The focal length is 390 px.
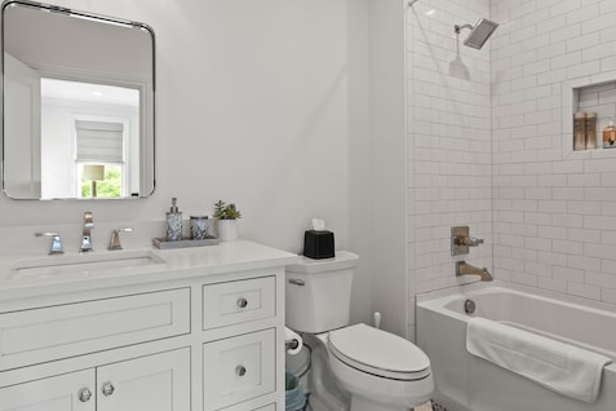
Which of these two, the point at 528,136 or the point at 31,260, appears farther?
the point at 528,136

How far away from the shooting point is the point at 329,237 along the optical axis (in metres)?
2.14

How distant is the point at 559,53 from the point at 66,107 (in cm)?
277

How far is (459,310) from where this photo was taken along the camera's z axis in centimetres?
247

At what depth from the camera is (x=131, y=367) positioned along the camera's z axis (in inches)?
47.1

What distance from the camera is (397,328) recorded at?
237cm

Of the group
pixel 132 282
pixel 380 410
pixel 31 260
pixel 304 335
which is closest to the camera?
pixel 132 282

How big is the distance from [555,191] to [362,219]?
1192mm

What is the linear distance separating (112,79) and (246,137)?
0.70 meters

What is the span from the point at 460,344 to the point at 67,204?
205 centimetres

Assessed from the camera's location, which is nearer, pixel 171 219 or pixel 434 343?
pixel 171 219

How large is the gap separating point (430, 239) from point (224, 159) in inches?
52.9

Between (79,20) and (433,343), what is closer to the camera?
(79,20)

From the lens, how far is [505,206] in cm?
277

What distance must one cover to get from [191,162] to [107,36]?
2.18ft

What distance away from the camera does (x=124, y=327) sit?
1.18 metres

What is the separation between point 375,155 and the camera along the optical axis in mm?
2513

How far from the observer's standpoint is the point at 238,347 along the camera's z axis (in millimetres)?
1424

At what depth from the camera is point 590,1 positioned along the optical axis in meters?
2.35

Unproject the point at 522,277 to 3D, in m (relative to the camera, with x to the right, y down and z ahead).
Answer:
(1.41, 0.47, 2.73)

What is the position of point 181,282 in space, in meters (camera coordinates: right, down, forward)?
(-0.43, 0.26, 1.28)

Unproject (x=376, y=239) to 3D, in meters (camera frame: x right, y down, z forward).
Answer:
(0.42, 0.21, 2.50)

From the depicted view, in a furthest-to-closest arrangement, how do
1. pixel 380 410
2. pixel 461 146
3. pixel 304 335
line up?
pixel 461 146 → pixel 304 335 → pixel 380 410
